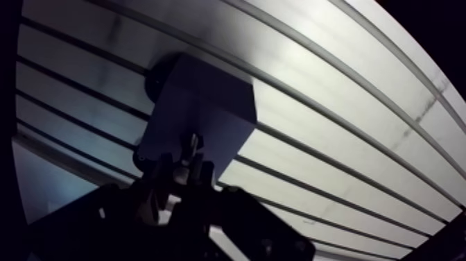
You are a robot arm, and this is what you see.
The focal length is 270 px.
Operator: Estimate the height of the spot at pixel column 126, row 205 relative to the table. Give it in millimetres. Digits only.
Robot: 167
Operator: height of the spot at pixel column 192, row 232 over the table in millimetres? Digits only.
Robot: 181
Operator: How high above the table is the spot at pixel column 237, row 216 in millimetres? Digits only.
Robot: 160
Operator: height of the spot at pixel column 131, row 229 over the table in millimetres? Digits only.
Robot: 182
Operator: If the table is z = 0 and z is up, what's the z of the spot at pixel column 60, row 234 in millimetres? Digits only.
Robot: 187
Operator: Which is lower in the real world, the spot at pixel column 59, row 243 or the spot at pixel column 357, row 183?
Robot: spot at pixel column 357, row 183
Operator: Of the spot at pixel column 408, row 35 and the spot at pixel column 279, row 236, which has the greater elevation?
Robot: spot at pixel column 279, row 236
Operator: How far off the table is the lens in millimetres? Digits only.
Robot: 235
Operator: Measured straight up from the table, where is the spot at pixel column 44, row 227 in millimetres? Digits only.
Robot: 187
